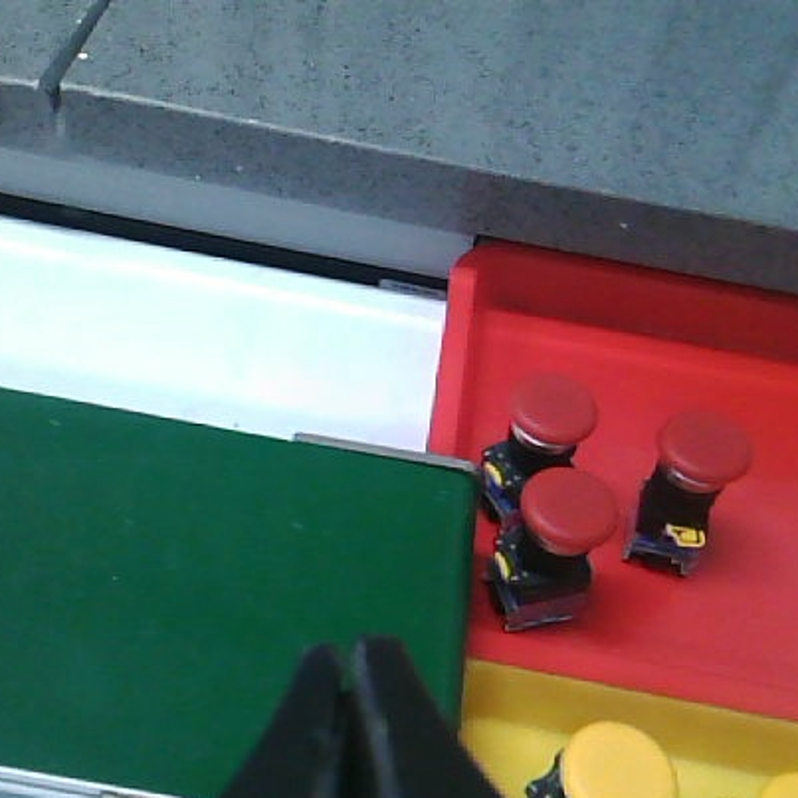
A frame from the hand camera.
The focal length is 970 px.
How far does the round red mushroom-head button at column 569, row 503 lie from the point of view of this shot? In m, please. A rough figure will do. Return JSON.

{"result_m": 0.38}

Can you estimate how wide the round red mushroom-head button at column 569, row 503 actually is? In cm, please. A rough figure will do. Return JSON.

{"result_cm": 4}

